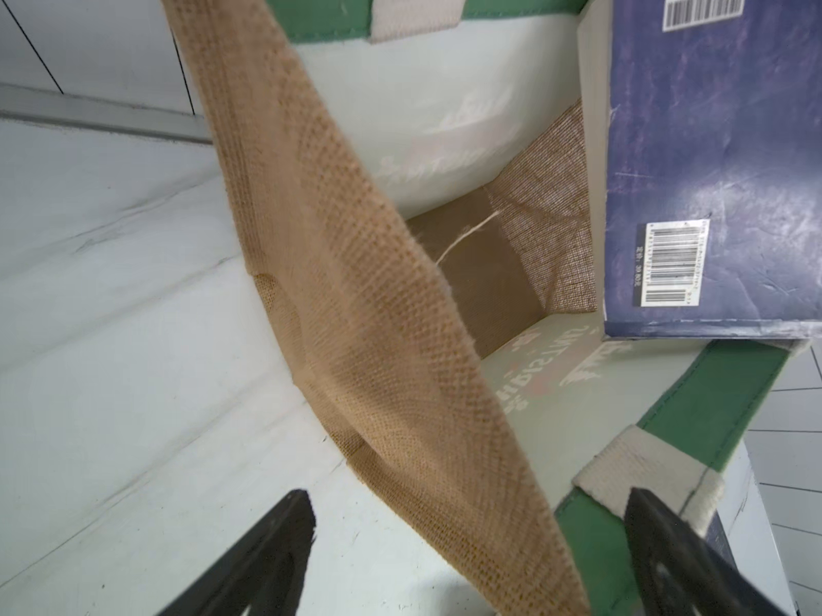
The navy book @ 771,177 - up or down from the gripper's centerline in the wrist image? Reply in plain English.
Go up to aim at the navy book @ 771,177.
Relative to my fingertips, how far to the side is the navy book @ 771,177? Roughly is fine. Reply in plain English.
11 centimetres right, roughly.
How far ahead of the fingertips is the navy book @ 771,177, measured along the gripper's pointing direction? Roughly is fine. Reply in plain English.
Something like 7 centimetres.
